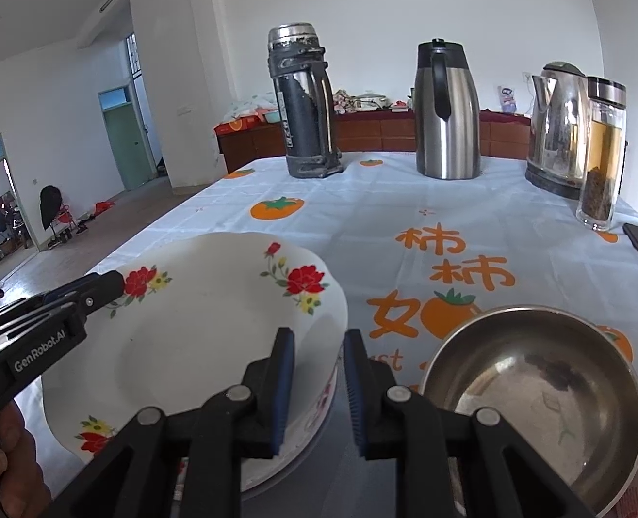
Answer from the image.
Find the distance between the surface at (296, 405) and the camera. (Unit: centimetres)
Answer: approx. 10.1 cm
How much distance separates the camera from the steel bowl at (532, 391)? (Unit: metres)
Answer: approx. 0.123 m
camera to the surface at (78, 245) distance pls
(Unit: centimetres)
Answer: approx. 305.7 cm
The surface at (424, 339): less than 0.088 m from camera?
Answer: no
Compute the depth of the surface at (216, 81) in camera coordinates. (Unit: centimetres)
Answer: approx. 267.5 cm
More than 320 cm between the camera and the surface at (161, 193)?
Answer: yes
